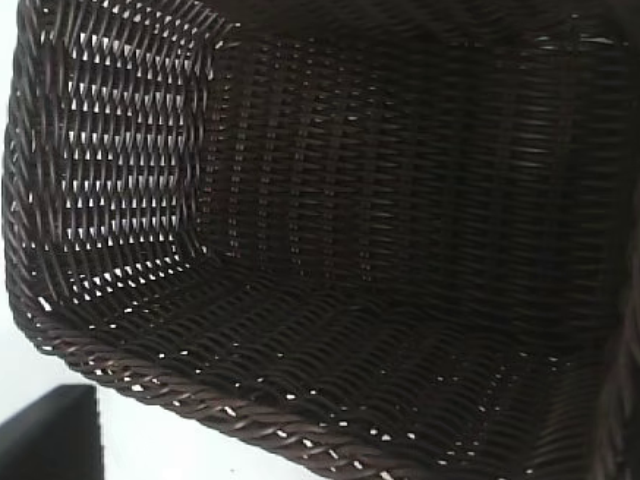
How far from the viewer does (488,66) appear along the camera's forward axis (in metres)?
0.314

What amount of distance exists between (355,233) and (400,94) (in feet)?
0.219

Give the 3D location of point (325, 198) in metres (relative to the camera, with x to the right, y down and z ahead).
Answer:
(0.003, -0.020, 0.354)

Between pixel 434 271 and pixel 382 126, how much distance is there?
7.3cm

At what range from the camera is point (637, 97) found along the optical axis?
282 millimetres

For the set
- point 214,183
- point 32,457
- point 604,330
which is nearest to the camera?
point 32,457

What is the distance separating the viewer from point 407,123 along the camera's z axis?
338mm

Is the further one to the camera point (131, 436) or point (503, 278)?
point (131, 436)

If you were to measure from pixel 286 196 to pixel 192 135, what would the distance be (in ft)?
0.200

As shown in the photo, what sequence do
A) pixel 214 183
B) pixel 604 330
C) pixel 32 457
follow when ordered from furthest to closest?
pixel 214 183 → pixel 604 330 → pixel 32 457

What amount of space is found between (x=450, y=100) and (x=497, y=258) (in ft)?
0.237

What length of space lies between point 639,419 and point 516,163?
0.201 meters

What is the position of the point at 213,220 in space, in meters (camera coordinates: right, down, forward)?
(-0.054, -0.010, 0.386)

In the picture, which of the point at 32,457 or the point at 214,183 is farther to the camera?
the point at 214,183

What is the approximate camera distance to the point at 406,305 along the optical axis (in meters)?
0.327

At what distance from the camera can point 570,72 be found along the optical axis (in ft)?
0.974

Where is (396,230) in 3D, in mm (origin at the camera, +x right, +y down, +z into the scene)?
(34, -4, 333)

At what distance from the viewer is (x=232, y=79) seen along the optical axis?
38.8cm

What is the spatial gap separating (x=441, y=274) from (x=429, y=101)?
0.252 ft

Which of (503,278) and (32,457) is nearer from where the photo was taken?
(32,457)

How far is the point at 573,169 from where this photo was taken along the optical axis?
11.56 inches

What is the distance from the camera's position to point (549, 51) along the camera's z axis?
305 mm

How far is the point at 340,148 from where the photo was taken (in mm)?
351
